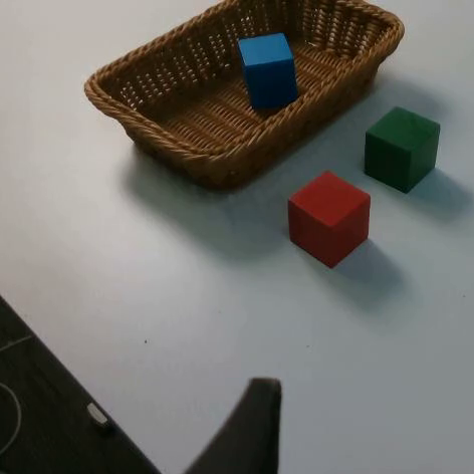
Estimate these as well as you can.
Q: Seen from in front of a backlit sign showing this photo, does the red cube at <328, 213> appear to the right or left of the green cube at <402, 143>?
A: left
Q: If you edit the photo so the green cube at <402, 143> and the blue cube at <268, 59> trade places, would the green cube at <402, 143> then be on the right or left of the blue cube at <268, 59>?
A: left
Q: Which side edge of the image is the red cube at <328, 213> not close to, left or right?
A: left
Q: In top-left-origin pixel coordinates, would checking whether the y of the green cube at <402, 143> is below the y of the blue cube at <268, 59> numerically return true?
A: no
